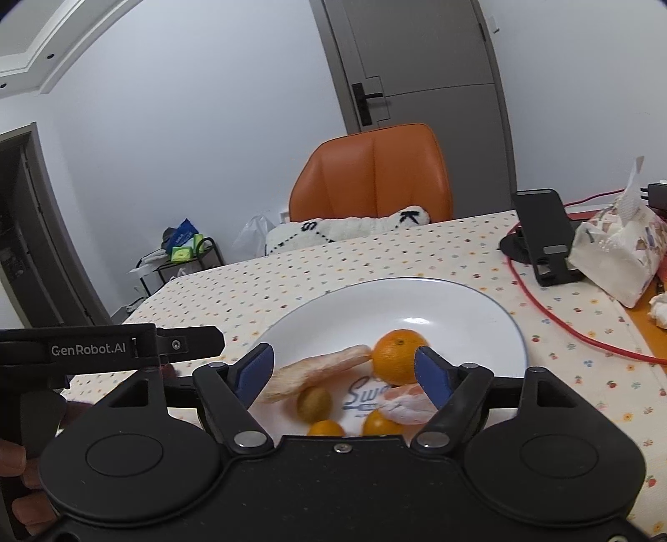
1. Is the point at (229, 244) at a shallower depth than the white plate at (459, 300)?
No
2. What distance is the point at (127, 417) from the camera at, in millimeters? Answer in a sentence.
Along the camera's viewing axis, the point at (127, 417) is 54 millimeters out.
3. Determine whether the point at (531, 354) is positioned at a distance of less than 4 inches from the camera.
No
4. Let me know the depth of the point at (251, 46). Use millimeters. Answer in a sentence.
The depth of the point at (251, 46) is 1322 millimeters.
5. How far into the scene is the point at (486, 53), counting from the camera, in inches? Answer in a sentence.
The distance between the lens and the point at (486, 53) is 47.1 inches.
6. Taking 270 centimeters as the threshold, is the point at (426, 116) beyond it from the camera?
No
